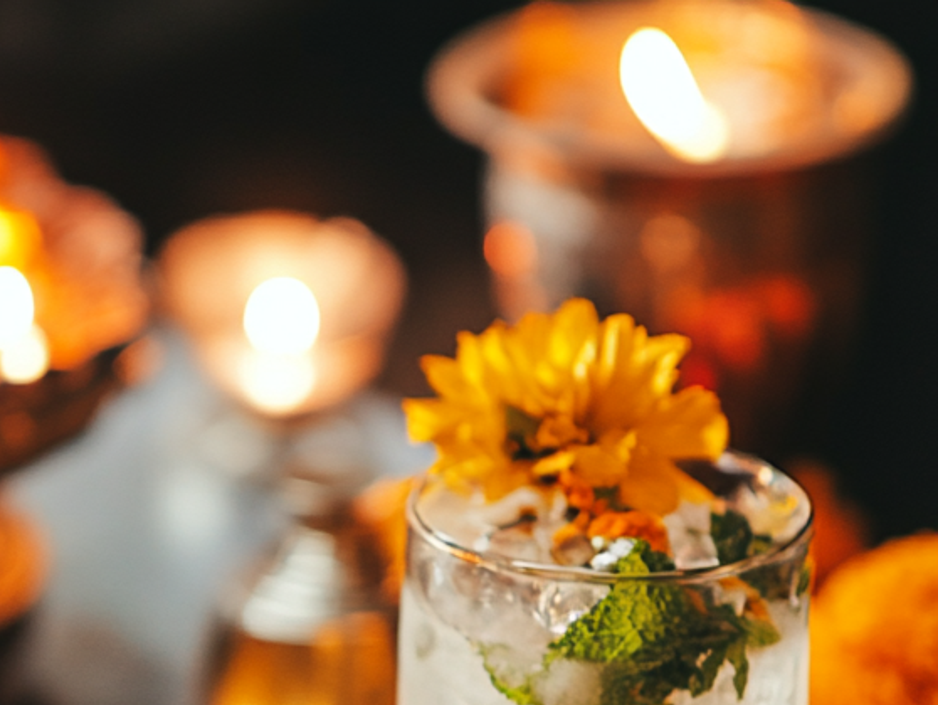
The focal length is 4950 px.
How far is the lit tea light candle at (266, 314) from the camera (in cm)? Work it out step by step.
Opposite edges: (157, 295), (404, 295)
Actual size ≈ 7.6 cm
Size in pixels = 404 − 157 = 247 px
Distance = focal length × actual size ÷ size in pixels = 4950 × 7.6 ÷ 247 = 152.3 cm
